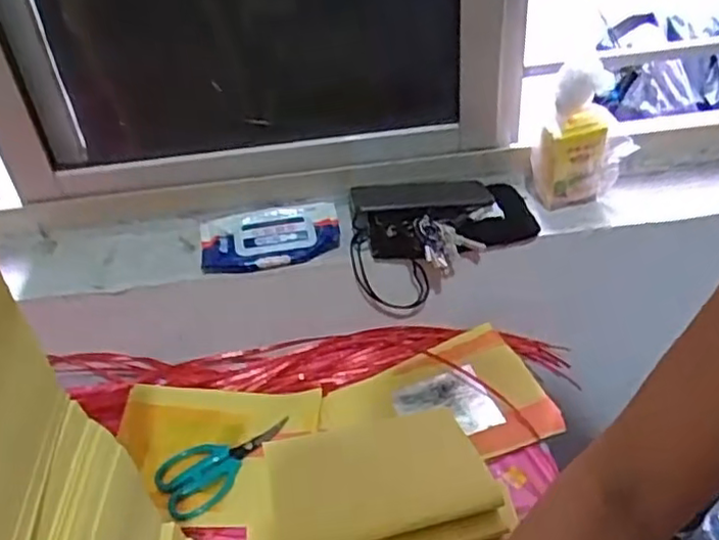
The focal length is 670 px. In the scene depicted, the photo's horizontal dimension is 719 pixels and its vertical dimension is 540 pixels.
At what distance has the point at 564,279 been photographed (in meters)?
0.853

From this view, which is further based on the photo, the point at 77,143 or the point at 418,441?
the point at 77,143

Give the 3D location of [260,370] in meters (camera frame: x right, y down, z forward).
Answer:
(-0.123, 0.126, 0.839)

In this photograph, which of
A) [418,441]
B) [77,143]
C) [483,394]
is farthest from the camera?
[77,143]

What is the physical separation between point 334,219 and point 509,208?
8.53 inches

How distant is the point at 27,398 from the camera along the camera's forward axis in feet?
1.286

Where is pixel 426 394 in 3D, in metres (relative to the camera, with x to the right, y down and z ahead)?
(0.078, 0.144, 0.780)

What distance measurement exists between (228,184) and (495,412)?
423 mm

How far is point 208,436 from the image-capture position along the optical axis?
2.575 feet

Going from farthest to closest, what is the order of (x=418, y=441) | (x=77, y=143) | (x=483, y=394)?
(x=77, y=143) → (x=483, y=394) → (x=418, y=441)

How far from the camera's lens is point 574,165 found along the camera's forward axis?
0.786 m

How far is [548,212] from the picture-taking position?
0.816m

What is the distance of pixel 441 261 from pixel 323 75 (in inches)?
19.36

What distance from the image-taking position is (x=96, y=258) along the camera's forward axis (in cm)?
90.1

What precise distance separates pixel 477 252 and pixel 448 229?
0.142 feet

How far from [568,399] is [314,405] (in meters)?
0.361

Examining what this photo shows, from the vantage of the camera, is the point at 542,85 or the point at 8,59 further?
the point at 542,85

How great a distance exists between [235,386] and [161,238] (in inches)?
8.63

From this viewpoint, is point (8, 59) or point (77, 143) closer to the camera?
point (8, 59)

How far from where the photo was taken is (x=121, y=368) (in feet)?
2.805

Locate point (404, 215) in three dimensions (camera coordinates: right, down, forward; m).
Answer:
(0.053, -0.063, 0.774)

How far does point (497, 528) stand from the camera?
0.452 m

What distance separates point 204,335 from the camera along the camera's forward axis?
0.934m
